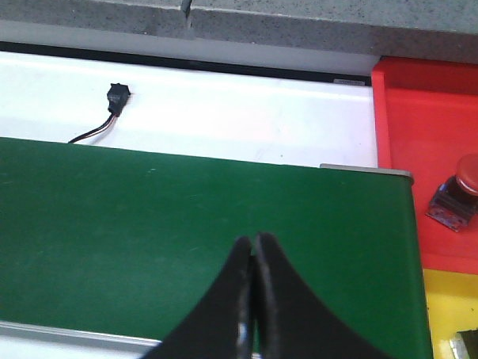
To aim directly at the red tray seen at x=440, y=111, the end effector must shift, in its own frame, down.
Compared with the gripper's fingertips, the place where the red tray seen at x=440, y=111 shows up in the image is higher.
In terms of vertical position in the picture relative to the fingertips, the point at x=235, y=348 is further down.
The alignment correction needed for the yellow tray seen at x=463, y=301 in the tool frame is 0.179 m right and 0.163 m down.
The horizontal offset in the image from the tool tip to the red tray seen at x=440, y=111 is 0.217 m right.
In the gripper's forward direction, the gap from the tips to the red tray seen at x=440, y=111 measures 0.356 m.
